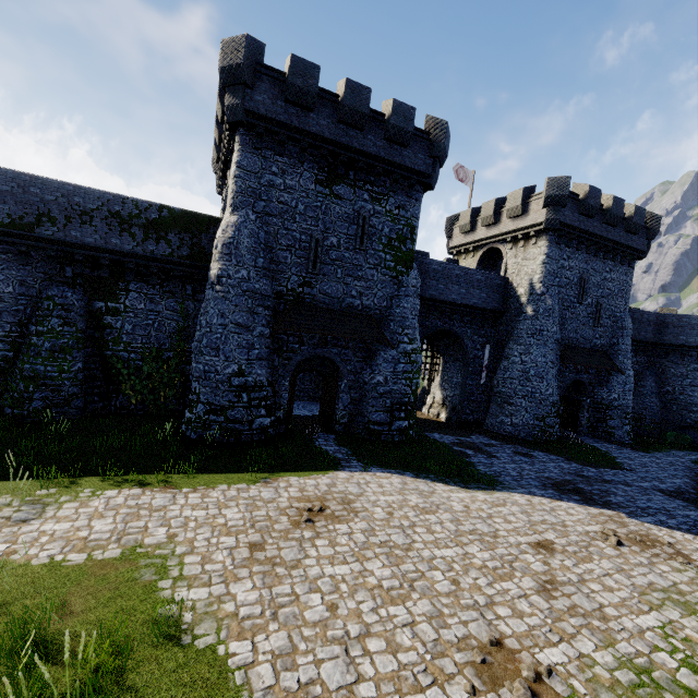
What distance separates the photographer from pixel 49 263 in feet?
50.9

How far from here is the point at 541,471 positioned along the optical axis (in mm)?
16328

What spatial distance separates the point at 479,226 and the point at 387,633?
28.9 meters

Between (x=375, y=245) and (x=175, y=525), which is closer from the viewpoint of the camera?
(x=175, y=525)

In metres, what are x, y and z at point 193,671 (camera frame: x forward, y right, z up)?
(4.84, -2.16, -4.47)

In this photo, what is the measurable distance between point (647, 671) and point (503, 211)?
2678cm

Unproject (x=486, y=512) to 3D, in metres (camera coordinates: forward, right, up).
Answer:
(10.80, 4.27, -5.04)

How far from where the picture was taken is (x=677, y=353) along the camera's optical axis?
1169 inches

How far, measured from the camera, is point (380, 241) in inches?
725

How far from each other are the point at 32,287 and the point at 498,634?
20.6m

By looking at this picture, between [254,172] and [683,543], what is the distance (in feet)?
66.9

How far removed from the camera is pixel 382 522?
936 cm

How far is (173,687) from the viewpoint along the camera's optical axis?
15.1 ft

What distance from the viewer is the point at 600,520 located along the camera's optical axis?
1118 centimetres

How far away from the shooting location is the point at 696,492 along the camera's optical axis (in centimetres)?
1619

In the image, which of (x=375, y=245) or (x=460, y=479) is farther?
(x=375, y=245)

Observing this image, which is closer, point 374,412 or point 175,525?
point 175,525

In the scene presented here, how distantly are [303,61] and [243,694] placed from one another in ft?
65.9

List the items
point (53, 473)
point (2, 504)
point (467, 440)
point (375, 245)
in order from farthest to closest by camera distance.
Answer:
point (467, 440) > point (375, 245) > point (53, 473) > point (2, 504)

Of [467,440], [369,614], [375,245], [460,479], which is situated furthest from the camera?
[467,440]

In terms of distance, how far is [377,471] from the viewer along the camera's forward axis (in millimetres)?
13539

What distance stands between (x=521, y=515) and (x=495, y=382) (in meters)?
15.4

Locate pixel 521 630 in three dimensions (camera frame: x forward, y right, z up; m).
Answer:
(6.29, 3.12, -5.08)
